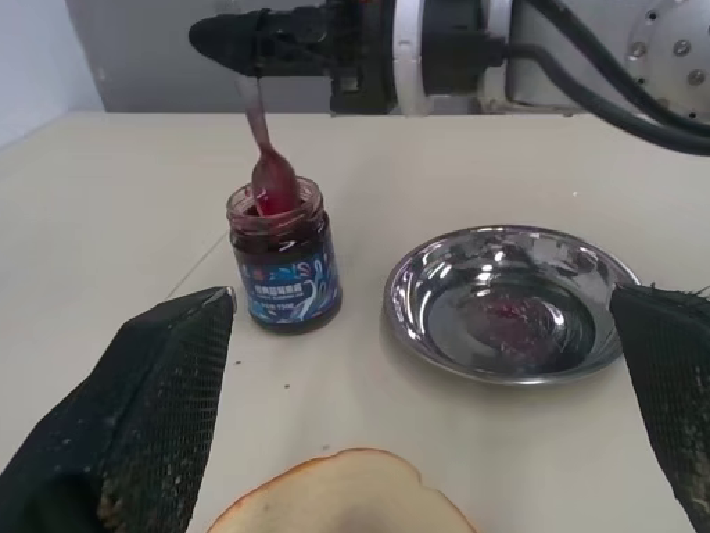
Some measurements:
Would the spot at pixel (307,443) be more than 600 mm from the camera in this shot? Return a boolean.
False
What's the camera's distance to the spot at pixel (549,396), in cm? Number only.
26.6
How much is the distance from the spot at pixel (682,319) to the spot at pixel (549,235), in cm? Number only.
26.7
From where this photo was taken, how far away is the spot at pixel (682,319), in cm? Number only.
7.6
